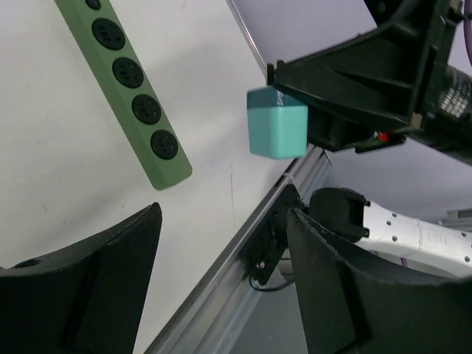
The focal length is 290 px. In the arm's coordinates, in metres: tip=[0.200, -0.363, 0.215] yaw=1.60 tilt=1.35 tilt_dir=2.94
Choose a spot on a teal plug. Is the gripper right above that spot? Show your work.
Teal plug: pixel (277, 117)
Spot straight below the gripper: (79, 246)
Offset right in the image ≈ 0.023 m
Offset up in the image ≈ 0.060 m
Image right, in the arm's axes = (cos(yaw), sin(yaw)) = (cos(1.60), sin(1.60)) = (-0.029, 1.000)
Image up, in the arm's axes = (-sin(yaw), cos(yaw)) = (-1.000, -0.029)
Move = offset right × image right + offset up × image up = 0.023 × (-0.029, 1.000) + 0.060 × (-1.000, -0.029) = (-0.061, 0.021) m
New position = tip + move = (0.200, -0.363) + (-0.061, 0.021) = (0.139, -0.342) m
Length of the move = √((-0.061)² + 0.021²) = 0.065 m
Lined up (within 0.02 m)? 0.065 ≥ 0.02, so no
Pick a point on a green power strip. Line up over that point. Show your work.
Green power strip: pixel (92, 21)
Spot straight below the gripper: (79, 246)
Offset right in the image ≈ -0.047 m (measured in the arm's xy plane; from this camera angle, the point appears right of the landing spot)
Offset up in the image ≈ 0.229 m
Image right, in the arm's axes = (cos(yaw), sin(yaw)) = (cos(1.60), sin(1.60)) = (-0.029, 1.000)
Image up, in the arm's axes = (-sin(yaw), cos(yaw)) = (-1.000, -0.029)
Move = offset right × image right + offset up × image up = -0.047 × (-0.029, 1.000) + 0.229 × (-1.000, -0.029) = (-0.228, -0.054) m
New position = tip + move = (0.200, -0.363) + (-0.228, -0.054) = (-0.028, -0.417) m
Length of the move = √((-0.228)² + (-0.054)²) = 0.234 m
Lined up to begin with (within 0.02 m)? 0.234 ≥ 0.02, so no
